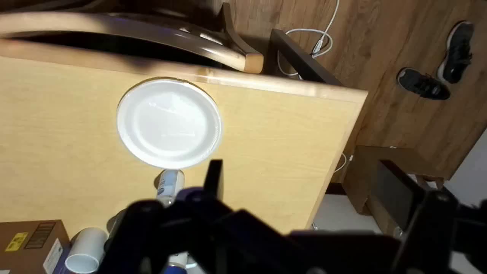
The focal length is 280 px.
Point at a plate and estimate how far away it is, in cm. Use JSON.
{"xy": [169, 122], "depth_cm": 60.7}
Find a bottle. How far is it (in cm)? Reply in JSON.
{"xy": [170, 183], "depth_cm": 62.6}
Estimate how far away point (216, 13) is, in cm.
118.8
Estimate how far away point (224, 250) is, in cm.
9.5
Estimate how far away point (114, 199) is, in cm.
70.2
